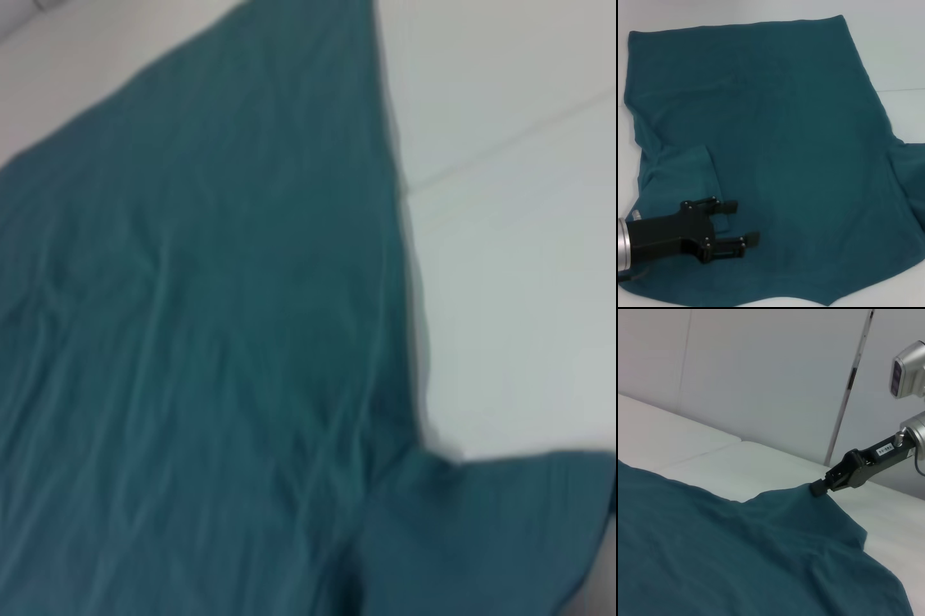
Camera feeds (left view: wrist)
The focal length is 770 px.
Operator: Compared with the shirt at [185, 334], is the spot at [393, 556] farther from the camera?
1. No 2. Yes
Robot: 1
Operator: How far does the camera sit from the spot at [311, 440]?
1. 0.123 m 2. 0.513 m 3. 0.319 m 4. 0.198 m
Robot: 3
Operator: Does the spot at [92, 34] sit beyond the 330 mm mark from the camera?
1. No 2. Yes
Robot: 2
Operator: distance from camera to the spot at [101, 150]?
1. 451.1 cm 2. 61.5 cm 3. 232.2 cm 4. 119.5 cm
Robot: 2
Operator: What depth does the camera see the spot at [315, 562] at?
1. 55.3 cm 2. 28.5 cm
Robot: 2
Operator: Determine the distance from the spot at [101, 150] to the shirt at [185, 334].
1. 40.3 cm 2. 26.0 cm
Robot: 2
